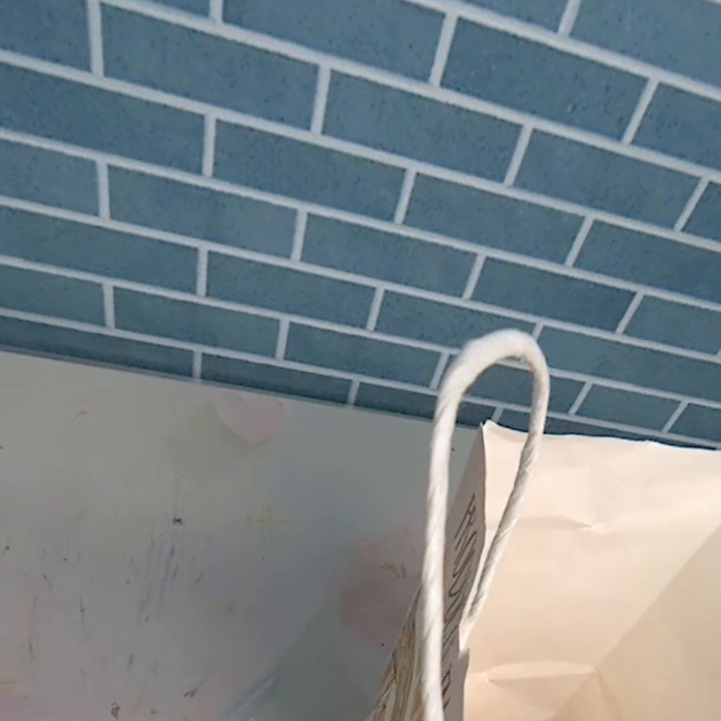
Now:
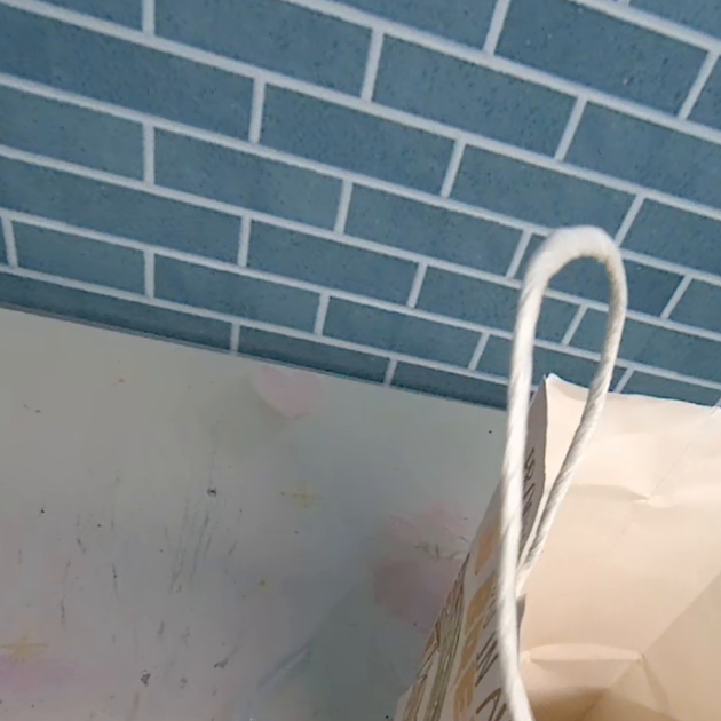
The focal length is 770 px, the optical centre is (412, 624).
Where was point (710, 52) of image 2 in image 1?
[649, 79]
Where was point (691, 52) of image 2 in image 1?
[632, 79]
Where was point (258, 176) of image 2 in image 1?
[213, 209]
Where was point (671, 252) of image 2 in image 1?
[622, 270]
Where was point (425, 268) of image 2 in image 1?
[382, 292]
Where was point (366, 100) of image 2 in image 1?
[317, 133]
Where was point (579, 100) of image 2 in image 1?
[525, 127]
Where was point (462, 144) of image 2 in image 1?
[413, 173]
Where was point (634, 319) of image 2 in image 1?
[590, 335]
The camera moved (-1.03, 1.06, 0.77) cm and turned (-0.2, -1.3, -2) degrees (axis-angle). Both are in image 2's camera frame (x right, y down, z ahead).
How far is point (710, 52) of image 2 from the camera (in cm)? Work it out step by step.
In image 1: (649, 79)
Lens distortion: small, but non-square pixels can throw off triangulation
Depth by eye ≈ 43.9 cm
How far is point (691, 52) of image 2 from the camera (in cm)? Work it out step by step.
In image 1: (632, 79)
Lens distortion: small, but non-square pixels can throw off triangulation
Depth by eye ≈ 43.9 cm
